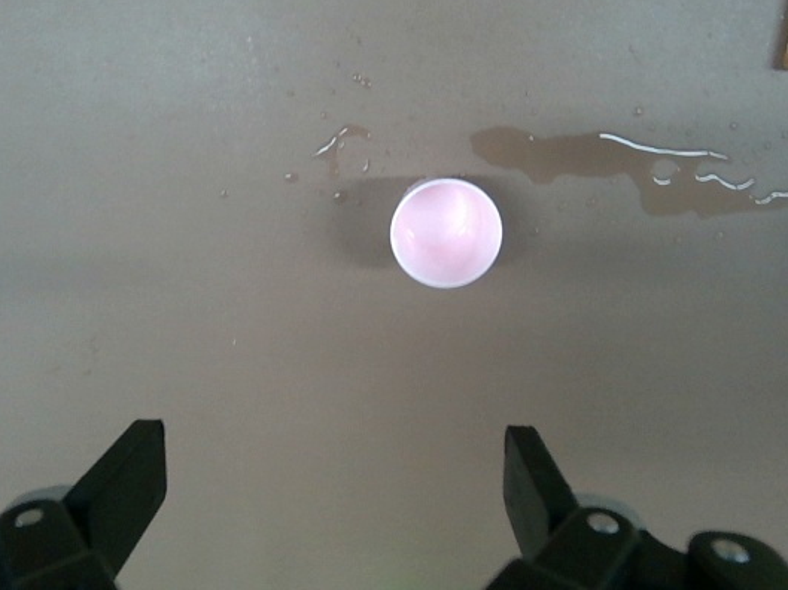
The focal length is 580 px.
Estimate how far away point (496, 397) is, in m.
0.526
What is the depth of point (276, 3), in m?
0.440
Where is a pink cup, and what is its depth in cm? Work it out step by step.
Pixel: (446, 233)
Edges: (389, 233), (502, 233)
Size in pixels = 502 - 389 = 113 px
Actual size ≈ 8.0 cm
Distance from the camera = focal length · actual size / size in pixels = 580 · 8.0 / 113 = 41.1 cm
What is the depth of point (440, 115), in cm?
46.1
